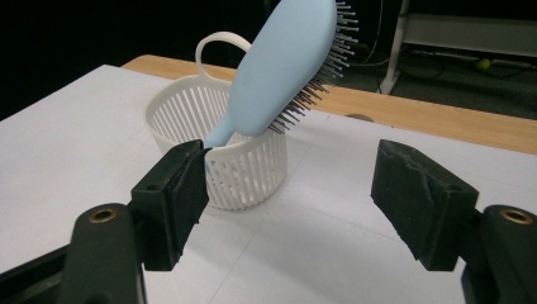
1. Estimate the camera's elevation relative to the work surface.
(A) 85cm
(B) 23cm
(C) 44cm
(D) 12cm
(B)
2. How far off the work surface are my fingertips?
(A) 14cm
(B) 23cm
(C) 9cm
(A)
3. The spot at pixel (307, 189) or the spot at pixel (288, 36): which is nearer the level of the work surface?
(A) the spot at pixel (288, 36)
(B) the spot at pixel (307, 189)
(B)
